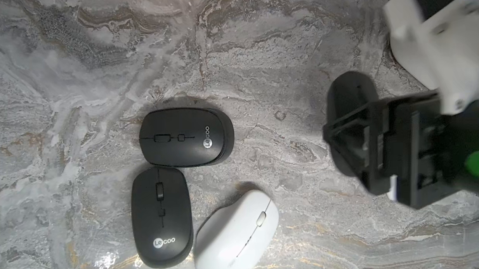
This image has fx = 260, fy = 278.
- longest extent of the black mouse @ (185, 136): 96 mm
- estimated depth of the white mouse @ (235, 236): 270 mm
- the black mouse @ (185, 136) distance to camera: 260 mm
